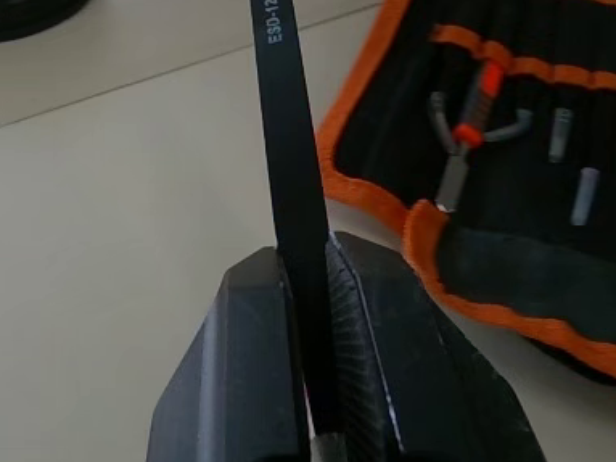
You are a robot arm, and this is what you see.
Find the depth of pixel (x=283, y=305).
Approximately 2.9 in.
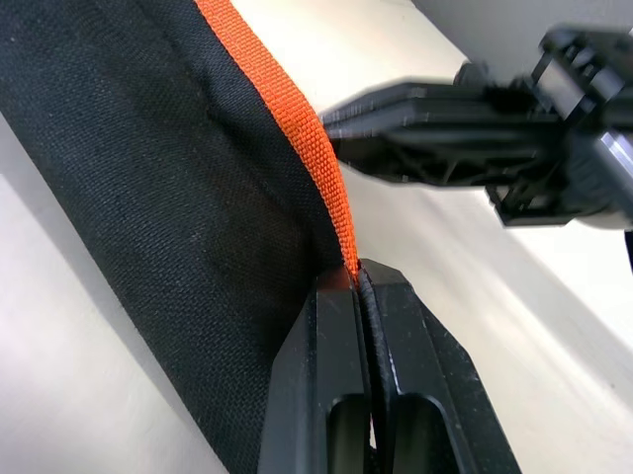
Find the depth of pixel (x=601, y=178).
Approximately 4.2 in.
